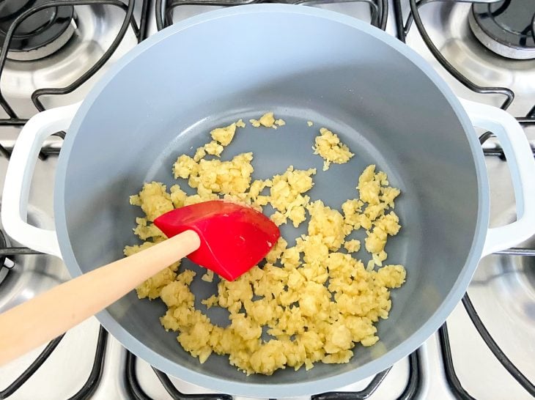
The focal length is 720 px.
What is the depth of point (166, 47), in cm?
43.8
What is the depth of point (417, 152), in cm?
46.9
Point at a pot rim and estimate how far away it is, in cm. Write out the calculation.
Position in the image: (323, 382)
Endpoints: (59, 159), (476, 267)
Size in pixels = sqrt((476 - 59)^2 + (267 - 159)^2) = 431 px
Actual size ≈ 22.3 cm
Depth = focal length * actual size / size in pixels = 720 * 22.3 / 431 = 37.3 cm
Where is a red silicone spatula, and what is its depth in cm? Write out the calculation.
Position in the image: (223, 235)
Endpoints: (155, 219), (271, 247)
Size in pixels = sqrt((271 - 155)^2 + (247 - 219)^2) = 119 px
Actual size ≈ 7.1 cm
Depth = focal length * actual size / size in pixels = 720 * 7.1 / 119 = 43.0 cm
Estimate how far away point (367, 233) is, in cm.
47.1
